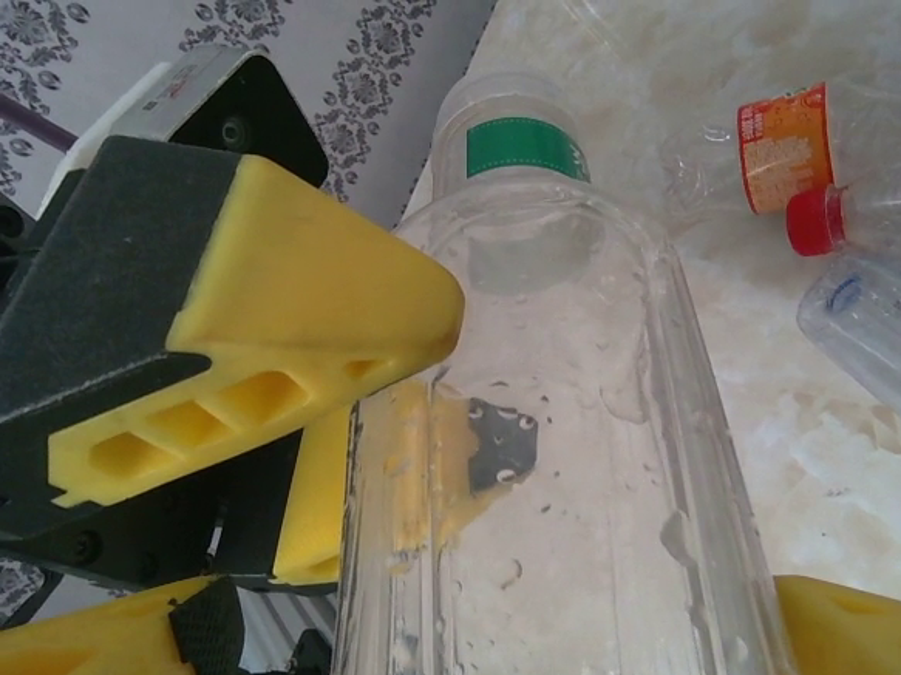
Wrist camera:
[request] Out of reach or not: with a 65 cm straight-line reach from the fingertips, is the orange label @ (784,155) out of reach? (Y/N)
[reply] N
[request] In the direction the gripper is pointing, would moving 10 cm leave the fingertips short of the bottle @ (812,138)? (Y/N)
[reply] Y
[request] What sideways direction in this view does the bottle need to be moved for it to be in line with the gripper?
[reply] left
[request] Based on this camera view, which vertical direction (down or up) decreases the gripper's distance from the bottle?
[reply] up
